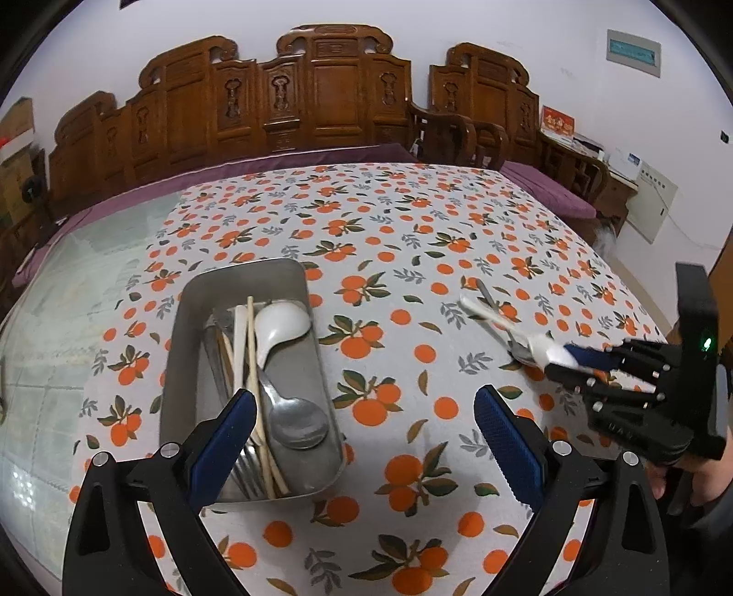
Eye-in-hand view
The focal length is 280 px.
farther from camera (the spot at pixel column 572, row 360 vs the spot at pixel column 520, row 100): the spot at pixel column 520, row 100
the spot at pixel column 360, row 522 depth from viewpoint: 16cm
the spot at pixel column 181, row 422 z-depth: 17cm
the spot at pixel column 405, row 404 camera range: 22cm
the spot at pixel column 329, row 190 depth: 50cm
the spot at pixel column 454, row 322 z-depth: 29cm
